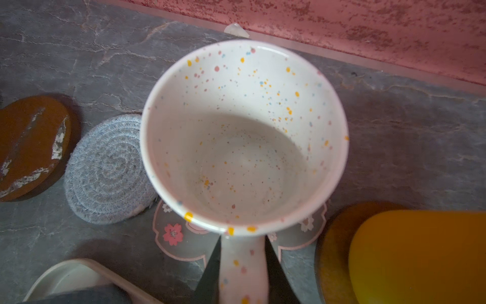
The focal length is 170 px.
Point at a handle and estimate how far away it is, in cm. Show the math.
Location: (243, 274)
Edges: (219, 269), (266, 269)
Size in pixels = 266 - 219 = 47 px
Actual size ~ 1.7 cm
Distance = focal length * actual size / size in pixels = 170 * 1.7 / 47 = 6.1 cm
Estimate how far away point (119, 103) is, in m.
0.201
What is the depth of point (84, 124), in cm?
19.5
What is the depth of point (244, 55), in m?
0.092
